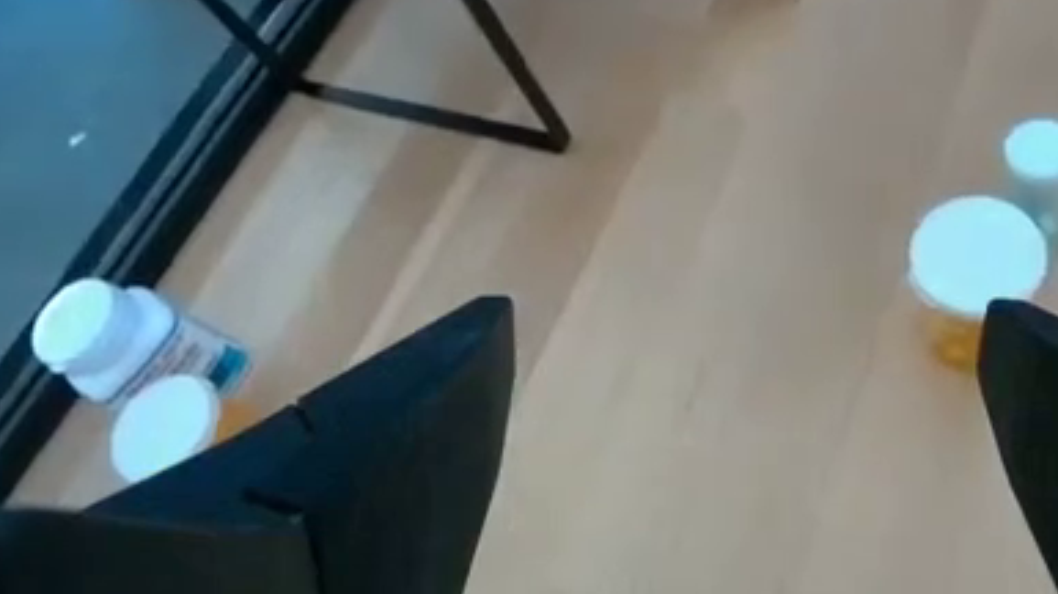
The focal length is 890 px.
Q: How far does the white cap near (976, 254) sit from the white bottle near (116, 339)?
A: Best guess: 35.4 cm.
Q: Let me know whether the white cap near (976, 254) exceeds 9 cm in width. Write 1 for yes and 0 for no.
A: 0
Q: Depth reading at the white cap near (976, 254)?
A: 30.6 cm, roughly.
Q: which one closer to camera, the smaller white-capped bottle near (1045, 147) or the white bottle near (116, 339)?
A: I'd say the smaller white-capped bottle.
